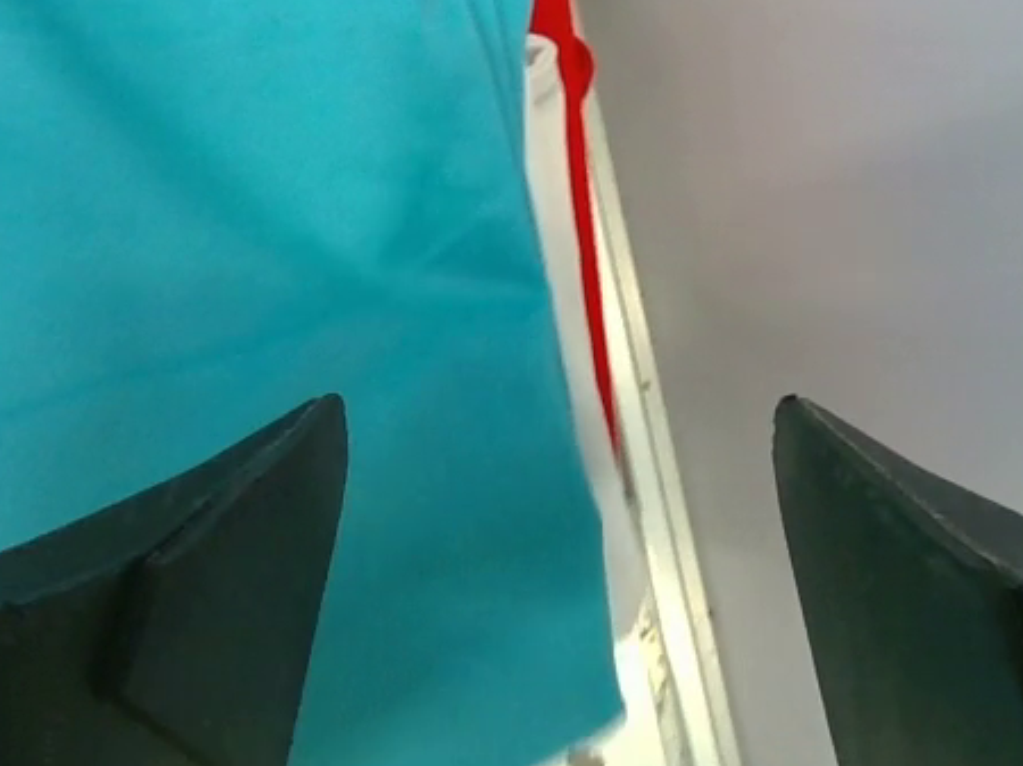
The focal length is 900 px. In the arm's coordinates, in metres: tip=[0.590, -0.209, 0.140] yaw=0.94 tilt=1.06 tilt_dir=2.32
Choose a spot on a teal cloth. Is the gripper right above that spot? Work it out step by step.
Teal cloth: pixel (171, 73)
Going straight down, the gripper lands at: (497, 426)
Error right in the picture ≈ -0.068 m
Error up in the picture ≈ 0.069 m
Picture right, in the arm's axes = (cos(yaw), sin(yaw)) = (cos(0.94), sin(0.94)) = (0.590, 0.808)
Picture up, in the arm's axes = (-sin(yaw), cos(yaw)) = (-0.808, 0.590)
Move = error right · picture right + error up · picture up = -0.068 · (0.590, 0.808) + 0.069 · (-0.808, 0.590) = (-0.096, -0.014) m
Target = tip + move = (0.590, -0.209) + (-0.096, -0.014) = (0.494, -0.223) m
Length of the move = √((-0.096)² + (-0.014)²) = 0.097 m
Lined up (within 0.02 m)? 0.097 ≥ 0.02, so no
